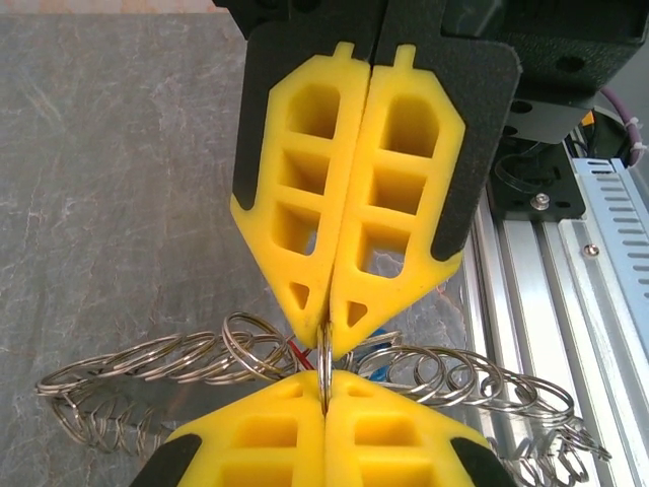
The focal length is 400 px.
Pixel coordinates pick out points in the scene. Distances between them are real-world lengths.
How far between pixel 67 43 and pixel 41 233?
0.331m

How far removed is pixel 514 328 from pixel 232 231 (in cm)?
22.0

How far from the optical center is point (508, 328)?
267 millimetres

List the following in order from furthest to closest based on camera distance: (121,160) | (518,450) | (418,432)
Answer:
1. (121,160)
2. (518,450)
3. (418,432)

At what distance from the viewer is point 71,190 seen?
1.188 feet

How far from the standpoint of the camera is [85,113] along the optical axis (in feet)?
1.405

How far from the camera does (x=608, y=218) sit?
1.018 ft

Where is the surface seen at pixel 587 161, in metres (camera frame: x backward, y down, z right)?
(-0.348, -0.073, 0.236)

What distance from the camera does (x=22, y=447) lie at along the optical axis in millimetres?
238

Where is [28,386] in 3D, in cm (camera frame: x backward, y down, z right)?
(-25.9, 9.3, -19.1)

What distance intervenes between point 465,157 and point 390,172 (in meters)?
0.014

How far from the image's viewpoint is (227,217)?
333mm

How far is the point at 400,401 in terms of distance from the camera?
0.248 feet

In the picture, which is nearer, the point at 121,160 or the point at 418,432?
the point at 418,432

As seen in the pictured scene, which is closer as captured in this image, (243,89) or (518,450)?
(243,89)

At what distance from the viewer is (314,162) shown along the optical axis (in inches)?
3.33

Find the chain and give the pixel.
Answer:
[143,366]

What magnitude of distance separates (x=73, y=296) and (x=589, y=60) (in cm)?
33.1
